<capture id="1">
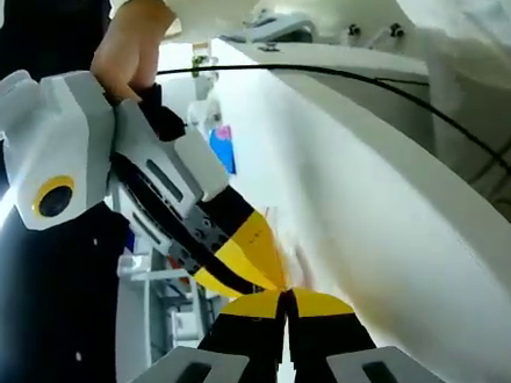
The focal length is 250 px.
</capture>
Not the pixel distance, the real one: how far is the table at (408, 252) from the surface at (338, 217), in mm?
50 millimeters
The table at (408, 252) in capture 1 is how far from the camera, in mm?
67 millimeters
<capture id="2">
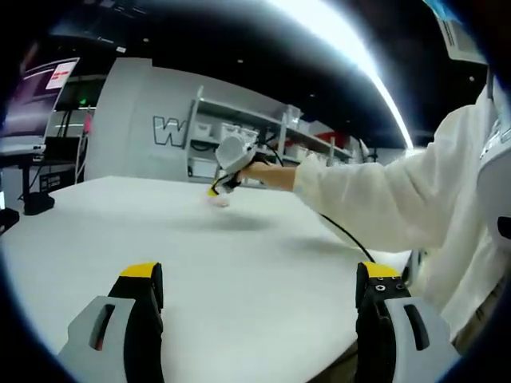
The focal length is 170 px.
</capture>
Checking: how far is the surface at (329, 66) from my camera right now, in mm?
2136 millimeters
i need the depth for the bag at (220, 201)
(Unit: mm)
541 millimeters
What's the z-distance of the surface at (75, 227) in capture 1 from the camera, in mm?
2686 millimeters
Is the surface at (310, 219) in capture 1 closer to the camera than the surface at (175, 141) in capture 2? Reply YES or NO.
YES
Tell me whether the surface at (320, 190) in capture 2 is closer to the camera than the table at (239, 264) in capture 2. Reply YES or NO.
NO
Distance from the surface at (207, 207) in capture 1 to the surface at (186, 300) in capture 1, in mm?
3441 millimeters
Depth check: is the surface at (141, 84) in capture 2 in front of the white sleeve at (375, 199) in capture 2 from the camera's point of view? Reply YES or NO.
NO
